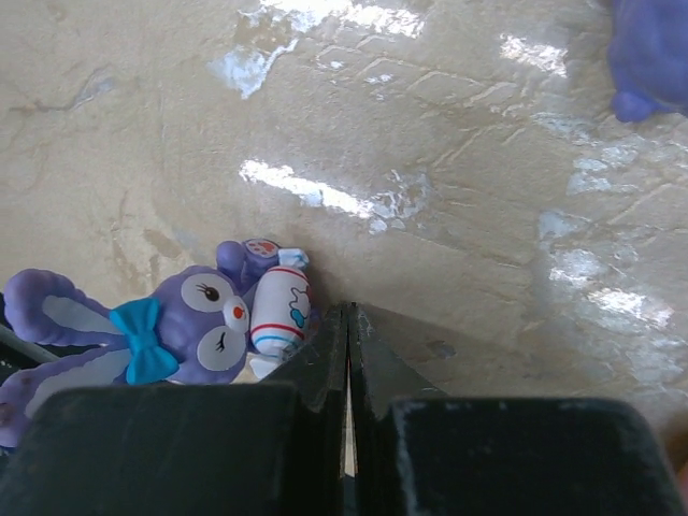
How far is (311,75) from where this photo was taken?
13.5 centimetres

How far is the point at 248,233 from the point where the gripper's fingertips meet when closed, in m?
0.05

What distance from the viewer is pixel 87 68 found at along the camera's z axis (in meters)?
0.16

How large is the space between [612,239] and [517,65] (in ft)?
0.18

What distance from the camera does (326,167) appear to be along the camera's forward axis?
141 mm

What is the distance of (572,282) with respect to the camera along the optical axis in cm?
12.4

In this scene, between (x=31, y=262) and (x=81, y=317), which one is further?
(x=31, y=262)

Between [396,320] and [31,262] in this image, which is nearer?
[396,320]

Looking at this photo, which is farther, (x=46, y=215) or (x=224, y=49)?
(x=46, y=215)

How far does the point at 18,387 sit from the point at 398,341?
10.6cm

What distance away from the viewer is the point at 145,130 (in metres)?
0.16

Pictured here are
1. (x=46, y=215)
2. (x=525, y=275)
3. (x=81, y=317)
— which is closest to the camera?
(x=81, y=317)

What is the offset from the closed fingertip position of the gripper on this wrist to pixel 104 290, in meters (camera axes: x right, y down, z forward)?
(-0.114, -0.006, 0.046)

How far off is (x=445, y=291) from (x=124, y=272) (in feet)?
0.46

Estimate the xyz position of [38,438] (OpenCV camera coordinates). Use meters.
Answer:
(-0.024, 0.013, 0.031)

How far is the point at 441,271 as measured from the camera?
0.451 feet

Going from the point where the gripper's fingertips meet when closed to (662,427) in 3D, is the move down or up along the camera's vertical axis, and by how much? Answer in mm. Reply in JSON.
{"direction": "down", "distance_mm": 31}

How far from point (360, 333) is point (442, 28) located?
0.09m

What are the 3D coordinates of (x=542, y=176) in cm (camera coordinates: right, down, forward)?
(5.4, -2.5, 12.0)

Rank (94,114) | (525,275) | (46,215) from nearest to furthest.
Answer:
1. (525,275)
2. (94,114)
3. (46,215)

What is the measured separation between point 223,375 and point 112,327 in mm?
32

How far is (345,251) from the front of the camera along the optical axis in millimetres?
147

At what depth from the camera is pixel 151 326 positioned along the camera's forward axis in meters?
0.11

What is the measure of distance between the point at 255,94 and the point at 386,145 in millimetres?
49

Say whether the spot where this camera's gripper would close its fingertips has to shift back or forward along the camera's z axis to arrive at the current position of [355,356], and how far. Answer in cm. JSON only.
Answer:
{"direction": "back", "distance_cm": 5.1}

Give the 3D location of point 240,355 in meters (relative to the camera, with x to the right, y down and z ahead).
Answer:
(-0.033, 0.027, 0.125)

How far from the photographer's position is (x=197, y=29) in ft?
0.47
